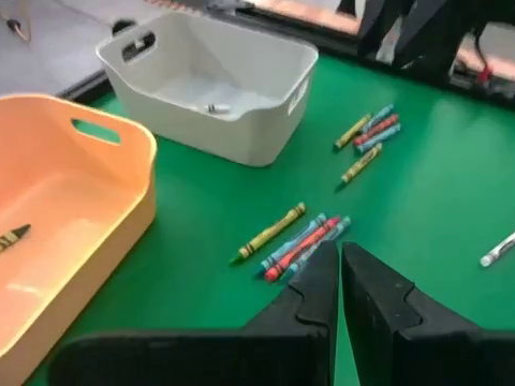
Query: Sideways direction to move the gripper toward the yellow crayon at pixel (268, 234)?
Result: left
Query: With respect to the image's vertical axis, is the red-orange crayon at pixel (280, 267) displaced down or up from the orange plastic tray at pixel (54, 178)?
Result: down
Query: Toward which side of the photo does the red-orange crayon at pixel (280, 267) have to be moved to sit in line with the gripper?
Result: right
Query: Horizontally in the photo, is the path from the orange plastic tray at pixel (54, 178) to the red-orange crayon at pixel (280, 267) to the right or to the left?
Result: right
